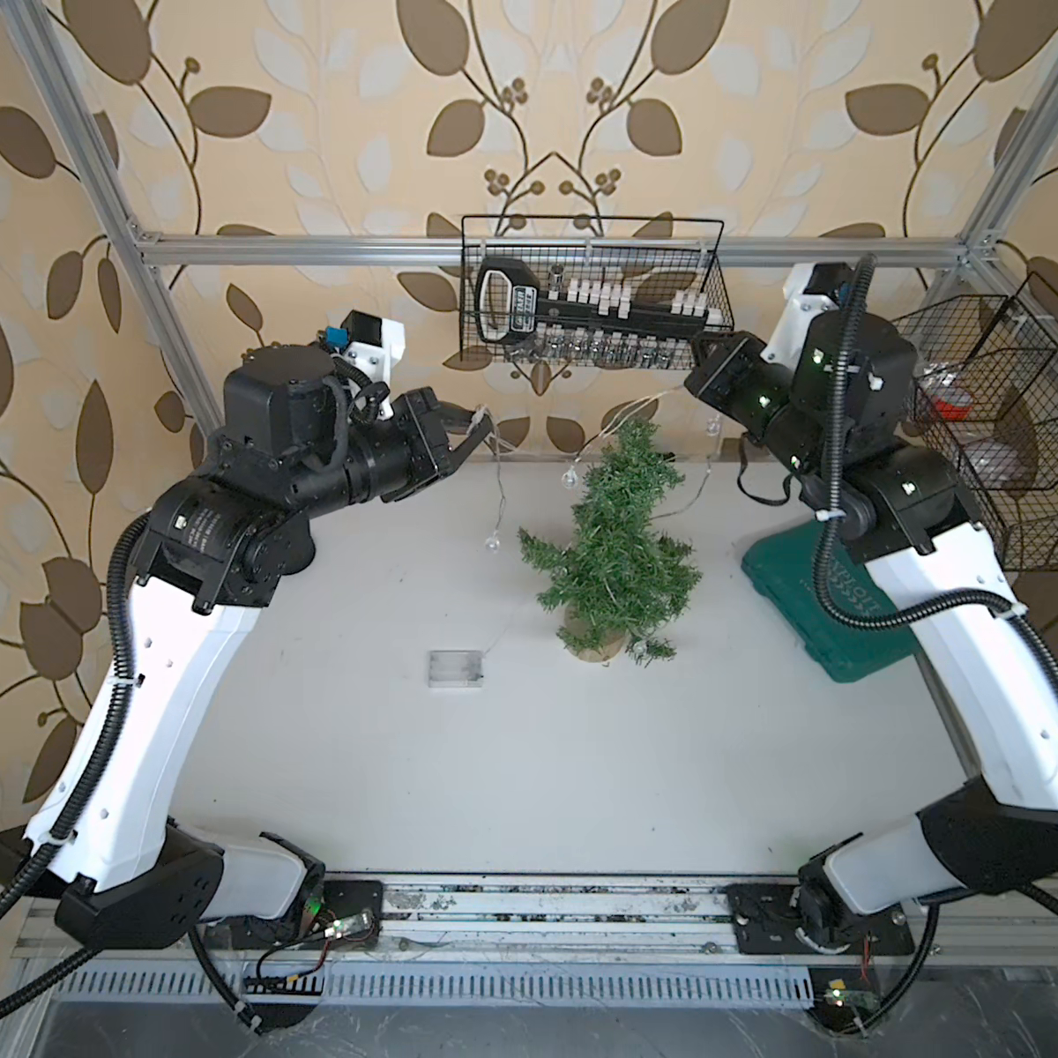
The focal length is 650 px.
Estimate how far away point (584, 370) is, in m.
1.136
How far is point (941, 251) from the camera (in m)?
0.935
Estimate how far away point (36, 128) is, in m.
0.778
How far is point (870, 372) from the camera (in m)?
0.423
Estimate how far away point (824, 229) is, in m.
0.928
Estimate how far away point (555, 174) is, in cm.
86.8
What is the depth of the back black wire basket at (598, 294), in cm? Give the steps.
Real size ≈ 21.6 cm
Opposite edges: (598, 220), (598, 368)
Apparent size = 368 − 220 = 148 px
Distance = focal length × real size ÷ apparent size = 650 × 21.6 ÷ 148 = 94.9 cm
